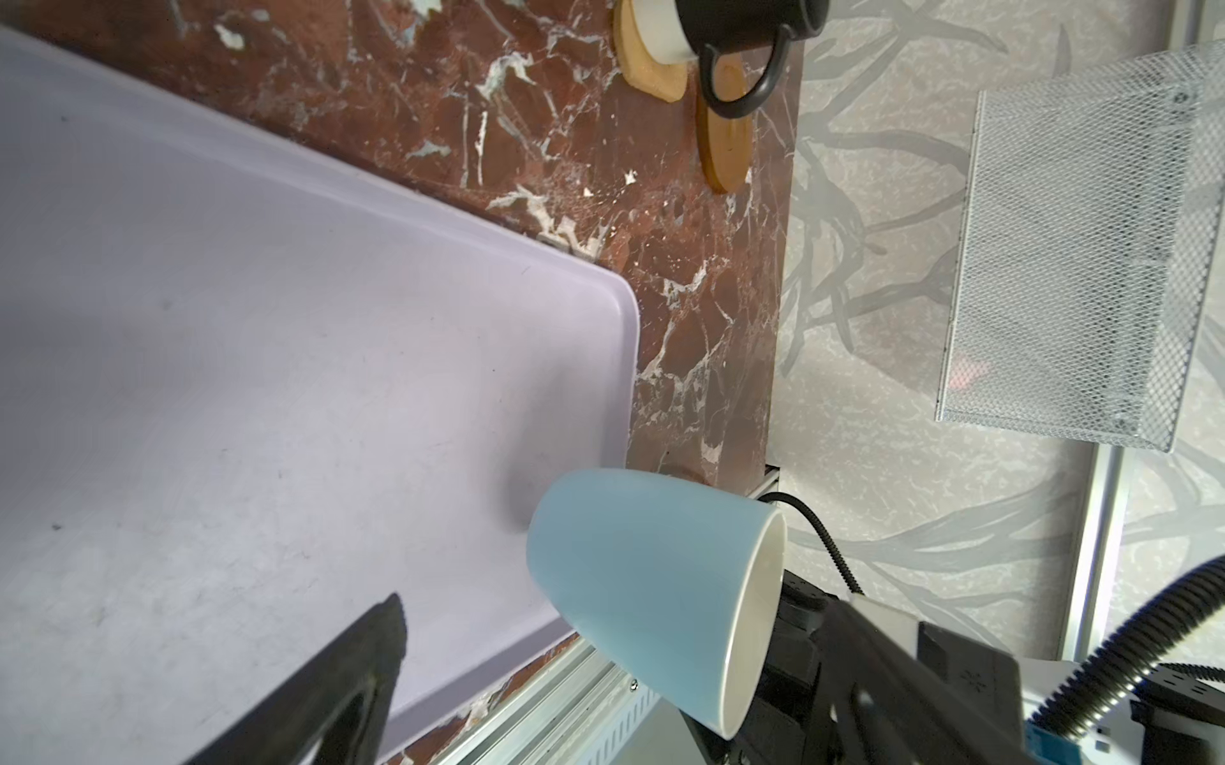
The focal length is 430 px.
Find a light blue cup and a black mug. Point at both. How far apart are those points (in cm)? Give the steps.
Light blue cup: pixel (653, 553), depth ≈ 16.9 cm
Black mug: pixel (686, 30), depth ≈ 26.7 cm
Difference across the image ≈ 26.9 cm
Depth difference = 26.7 - 16.9 = 9.8 cm
Distance = sqrt(difference across the image^2 + depth difference^2) = sqrt(26.9^2 + 9.8^2) = 28.6 cm
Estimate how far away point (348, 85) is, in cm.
15.8
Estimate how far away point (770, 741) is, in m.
0.180
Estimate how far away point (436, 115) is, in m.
0.186
